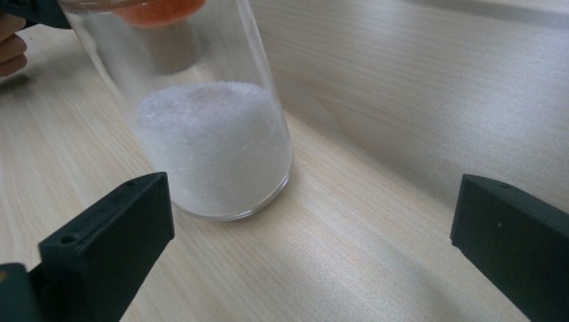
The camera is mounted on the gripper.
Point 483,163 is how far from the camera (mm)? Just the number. 138
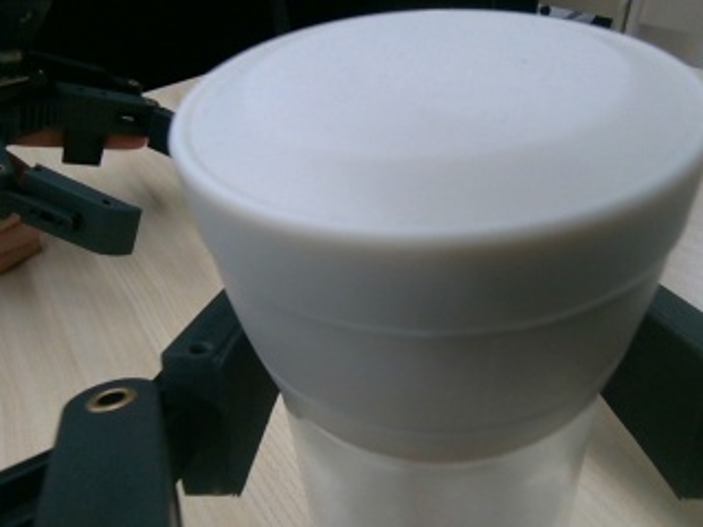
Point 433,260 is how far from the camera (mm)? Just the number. 42
